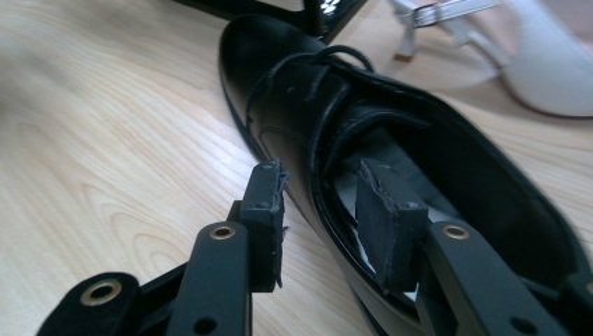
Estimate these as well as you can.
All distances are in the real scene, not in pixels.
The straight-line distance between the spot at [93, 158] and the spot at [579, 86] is 37 cm.
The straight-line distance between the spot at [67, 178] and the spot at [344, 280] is 25 cm.
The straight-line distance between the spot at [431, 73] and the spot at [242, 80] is 15 cm.
